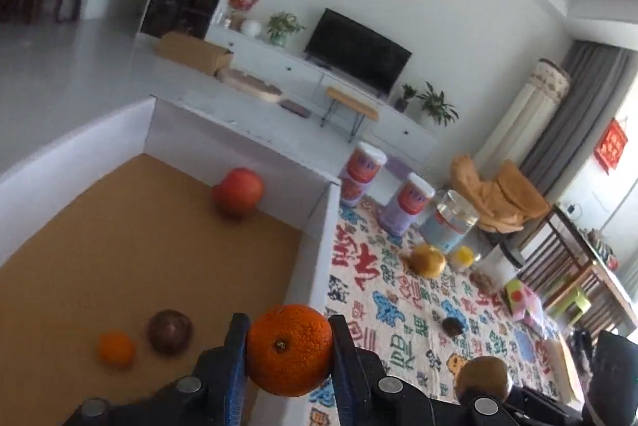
Operator: How wide is the red apple, for grasping purposes?
[a] 36 millimeters
[b] 153 millimeters
[c] 17 millimeters
[d] 74 millimeters
Robot: d
Operator: Pick the farther one: the orange tangerine or the white box.
[a] the white box
[b] the orange tangerine
Robot: a
Operator: Tell me: the dark purple fruit or the red apple, which is nearer the camera?
[a] the red apple
[b] the dark purple fruit
Robot: b
